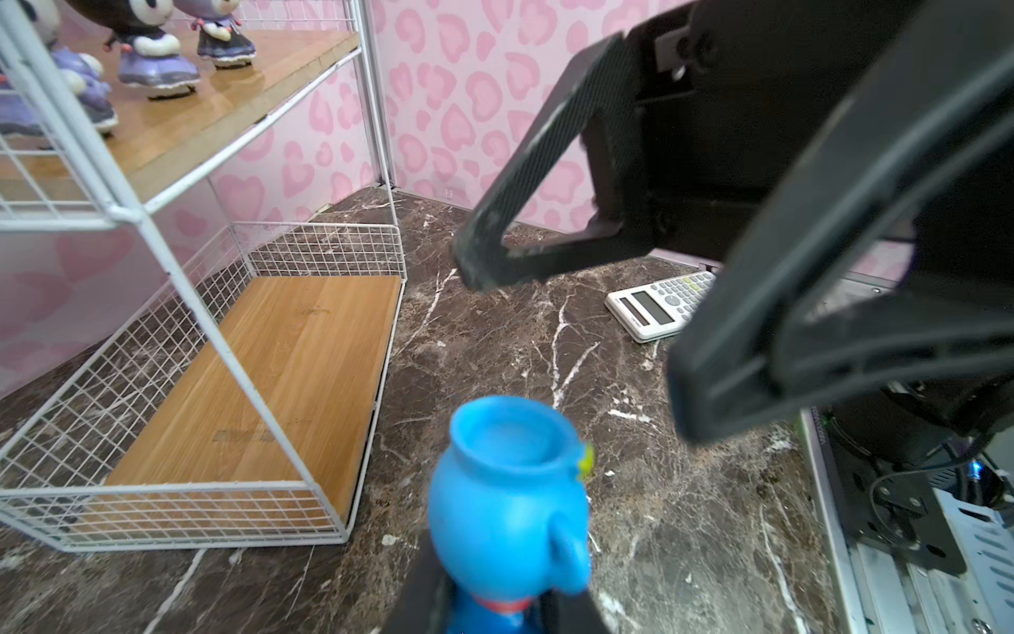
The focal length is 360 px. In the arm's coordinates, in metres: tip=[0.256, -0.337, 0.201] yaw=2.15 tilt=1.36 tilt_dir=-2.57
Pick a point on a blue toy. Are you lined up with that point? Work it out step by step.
Blue toy: at (508, 495)
Where the gripper would land if it went straight down: (496, 515)
Error right in the picture ≈ 0.000 m
Error up in the picture ≈ -0.015 m (measured in the arm's xy plane; from this camera angle, the point appears above the landing spot)
Picture right, in the arm's axes = (cos(yaw), sin(yaw)) = (cos(2.15), sin(2.15)) = (-0.547, 0.837)
Picture up, in the arm's axes = (-sin(yaw), cos(yaw)) = (-0.837, -0.547)
Move = error right * picture right + error up * picture up = 0.000 * (-0.547, 0.837) + (-0.015) * (-0.837, -0.547) = (0.013, 0.008) m
Target = tip + move = (0.256, -0.337) + (0.013, 0.008) = (0.269, -0.329) m
Length of the move = sqrt(0.013^2 + 0.008^2) = 0.015 m
Lined up (within 0.02 m)? 0.015 < 0.02, so yes
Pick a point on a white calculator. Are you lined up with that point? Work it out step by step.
White calculator: at (658, 305)
Where the gripper would land if it went straight down: (496, 515)
Error right in the picture ≈ 0.209 m
Error up in the picture ≈ 0.312 m
Picture right, in the arm's axes = (cos(yaw), sin(yaw)) = (cos(2.15), sin(2.15)) = (-0.547, 0.837)
Picture up, in the arm's axes = (-sin(yaw), cos(yaw)) = (-0.837, -0.547)
Move = error right * picture right + error up * picture up = 0.209 * (-0.547, 0.837) + 0.312 * (-0.837, -0.547) = (-0.375, 0.004) m
Target = tip + move = (0.256, -0.337) + (-0.375, 0.004) = (-0.119, -0.333) m
Length of the move = sqrt((-0.375)^2 + 0.004^2) = 0.375 m
Lined up (within 0.02 m)? 0.375 >= 0.02, so no
